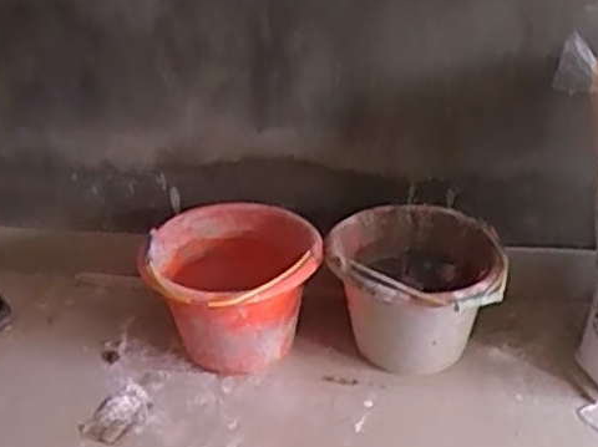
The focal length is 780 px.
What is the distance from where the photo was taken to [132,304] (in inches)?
58.12

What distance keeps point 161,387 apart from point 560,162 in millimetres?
795

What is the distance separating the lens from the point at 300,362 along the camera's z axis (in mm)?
1341

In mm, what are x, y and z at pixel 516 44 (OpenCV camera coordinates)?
(373, -307, 1333)

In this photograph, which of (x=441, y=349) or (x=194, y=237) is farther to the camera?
(x=194, y=237)

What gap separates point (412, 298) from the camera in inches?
46.47

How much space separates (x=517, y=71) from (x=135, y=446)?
0.882m

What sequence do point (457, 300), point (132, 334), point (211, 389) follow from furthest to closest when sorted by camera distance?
point (132, 334), point (211, 389), point (457, 300)

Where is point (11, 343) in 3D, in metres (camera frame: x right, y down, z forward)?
(-0.528, 0.220, 1.453)

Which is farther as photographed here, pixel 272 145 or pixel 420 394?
pixel 272 145

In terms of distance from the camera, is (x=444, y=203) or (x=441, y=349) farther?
(x=444, y=203)

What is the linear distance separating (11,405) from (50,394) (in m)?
0.061

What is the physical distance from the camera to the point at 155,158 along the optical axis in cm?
146.2

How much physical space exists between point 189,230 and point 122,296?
0.203 m

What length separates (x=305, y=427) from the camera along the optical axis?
3.977ft

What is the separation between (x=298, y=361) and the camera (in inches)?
52.90

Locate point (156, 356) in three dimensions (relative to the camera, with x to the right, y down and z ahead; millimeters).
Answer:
(-253, 236, 1393)

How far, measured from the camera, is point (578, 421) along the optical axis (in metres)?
1.200

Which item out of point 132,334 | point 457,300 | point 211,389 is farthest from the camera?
point 132,334

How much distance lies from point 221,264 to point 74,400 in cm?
34.3

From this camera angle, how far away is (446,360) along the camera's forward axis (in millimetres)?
1305

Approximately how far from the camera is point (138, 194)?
154.5 centimetres

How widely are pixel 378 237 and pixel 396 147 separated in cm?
17.2
